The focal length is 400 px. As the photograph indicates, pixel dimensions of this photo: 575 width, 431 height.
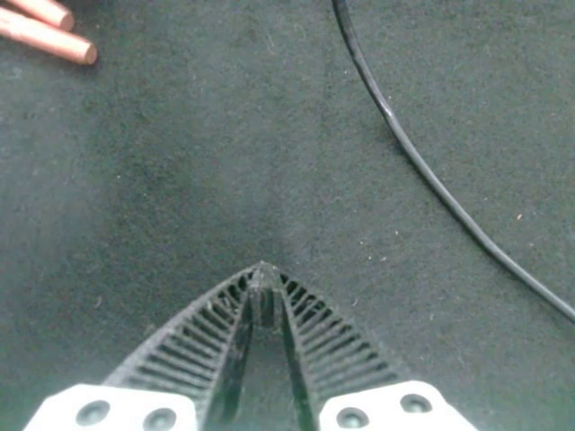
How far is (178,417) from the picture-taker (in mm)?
71

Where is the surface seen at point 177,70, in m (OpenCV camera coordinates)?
(-0.049, -0.060, 0.167)

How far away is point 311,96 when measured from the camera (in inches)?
6.57

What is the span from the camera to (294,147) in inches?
6.42

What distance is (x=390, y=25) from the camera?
172 millimetres

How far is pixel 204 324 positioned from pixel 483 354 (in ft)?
0.35

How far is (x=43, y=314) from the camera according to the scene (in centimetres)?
14.9

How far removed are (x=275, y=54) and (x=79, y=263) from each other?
113mm

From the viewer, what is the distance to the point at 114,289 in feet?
0.50

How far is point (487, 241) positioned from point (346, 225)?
0.178 feet

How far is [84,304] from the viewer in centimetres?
15.0

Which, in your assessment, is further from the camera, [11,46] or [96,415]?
[11,46]

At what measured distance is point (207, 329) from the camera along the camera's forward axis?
0.325 ft

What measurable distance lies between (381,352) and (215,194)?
0.09m

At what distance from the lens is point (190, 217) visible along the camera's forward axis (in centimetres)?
15.7

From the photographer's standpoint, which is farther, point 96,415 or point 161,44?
point 161,44

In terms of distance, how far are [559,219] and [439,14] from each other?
0.320 ft

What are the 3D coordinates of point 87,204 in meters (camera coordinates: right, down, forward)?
(-0.081, -0.004, 0.156)

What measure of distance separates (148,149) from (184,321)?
0.285ft

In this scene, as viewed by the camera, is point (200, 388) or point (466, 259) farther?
point (466, 259)

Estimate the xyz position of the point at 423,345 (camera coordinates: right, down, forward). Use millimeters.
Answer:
(47, 48, 151)
